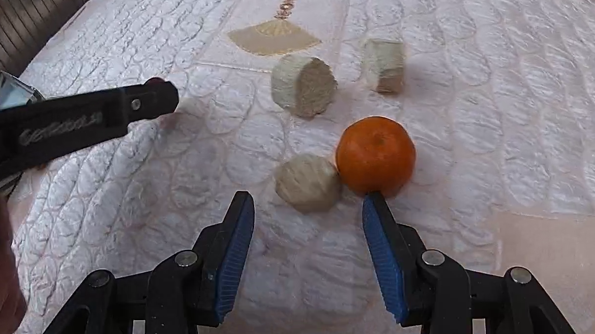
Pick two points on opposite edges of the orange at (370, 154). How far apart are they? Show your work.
True size ≈ 3.4 cm
Endpoints: (335, 151), (415, 160)
Size in pixels = √((415 − 335)² + (160 − 151)²) = 81 px
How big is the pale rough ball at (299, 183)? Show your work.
True size ≈ 2.8 cm
Endpoints: (275, 183), (341, 183)
Size in pixels = 341 − 275 = 66 px
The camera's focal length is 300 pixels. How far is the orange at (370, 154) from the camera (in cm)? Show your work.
Depth = focal length × true size / size in pixels = 300 × 3.4 / 81 = 12.6 cm
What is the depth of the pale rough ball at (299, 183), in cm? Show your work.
Depth = focal length × true size / size in pixels = 300 × 2.8 / 66 = 12.7 cm
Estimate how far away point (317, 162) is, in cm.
12.9
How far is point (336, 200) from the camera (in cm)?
13.0
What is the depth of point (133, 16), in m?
0.298
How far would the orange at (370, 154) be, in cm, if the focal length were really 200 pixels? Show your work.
Depth = focal length × true size / size in pixels = 200 × 3.4 / 81 = 8.4 cm
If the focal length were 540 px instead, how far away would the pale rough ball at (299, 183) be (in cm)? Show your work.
Depth = focal length × true size / size in pixels = 540 × 2.8 / 66 = 22.9 cm
